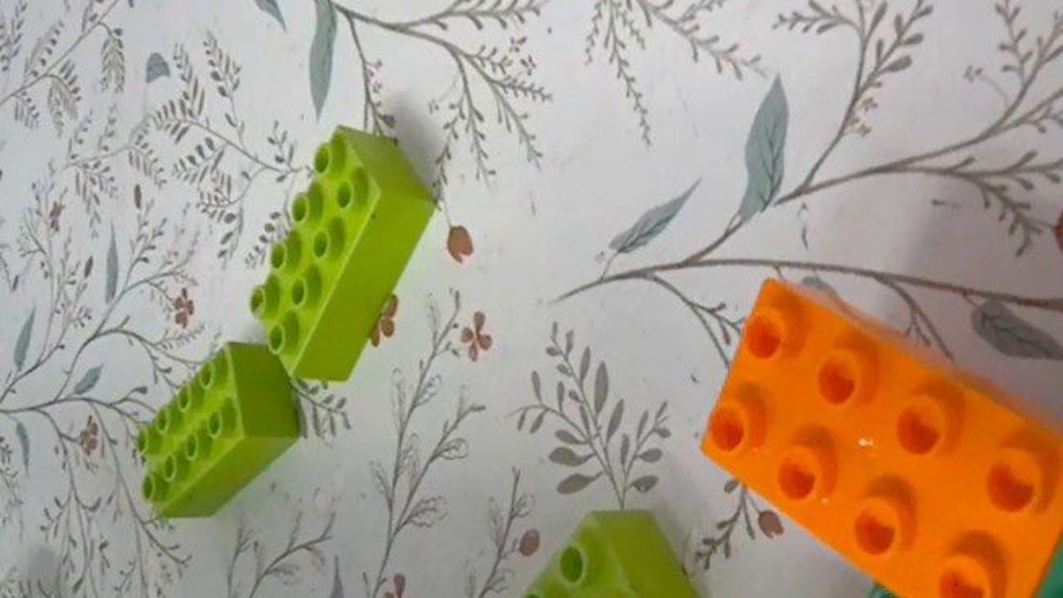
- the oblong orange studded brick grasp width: 32 millimeters
